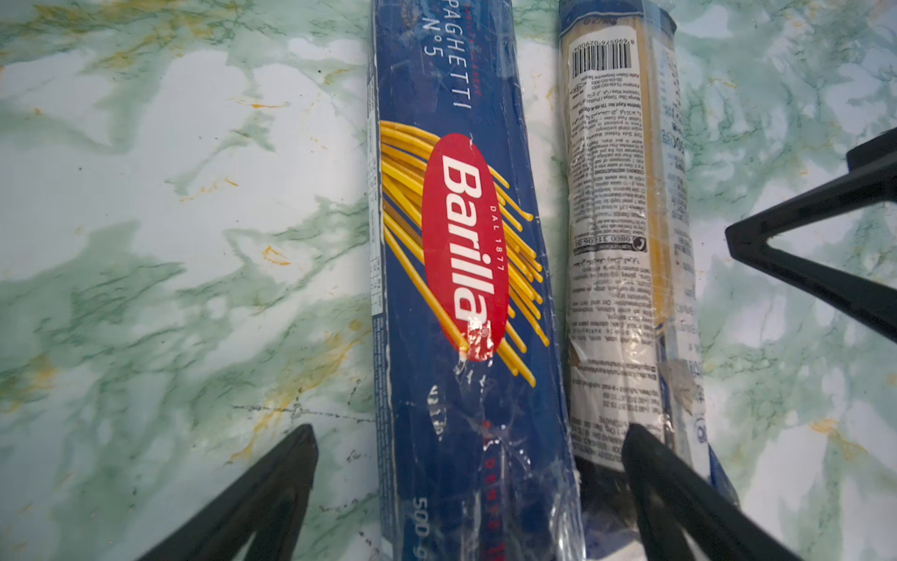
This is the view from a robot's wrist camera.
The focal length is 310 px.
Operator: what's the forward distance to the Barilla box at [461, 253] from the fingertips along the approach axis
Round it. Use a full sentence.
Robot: Ignoring sideways offset, the Barilla box at [461, 253] is ahead of the fingertips along the gripper's axis by 4 cm.
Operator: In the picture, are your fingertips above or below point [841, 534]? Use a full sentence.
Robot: In the picture, the fingertips are above point [841, 534].
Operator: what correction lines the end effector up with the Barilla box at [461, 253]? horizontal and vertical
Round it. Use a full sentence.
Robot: Lining up the fingers on the Barilla box at [461, 253] means moving them 0 cm left and 4 cm up.
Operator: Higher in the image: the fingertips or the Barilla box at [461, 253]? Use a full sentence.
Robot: In the image, the Barilla box at [461, 253] appears higher than the fingertips.
